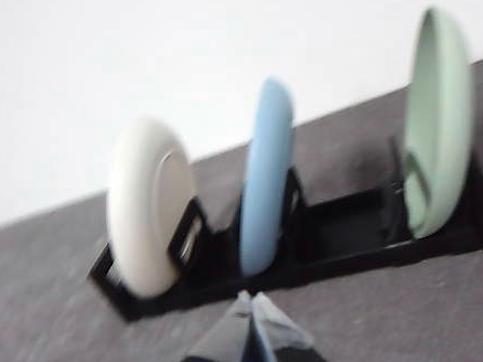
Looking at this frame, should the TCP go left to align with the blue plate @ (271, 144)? No
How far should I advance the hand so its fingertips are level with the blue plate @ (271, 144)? Moving straight along its axis, the tool tip reaches the level of the blue plate @ (271, 144) after 27.9 centimetres.
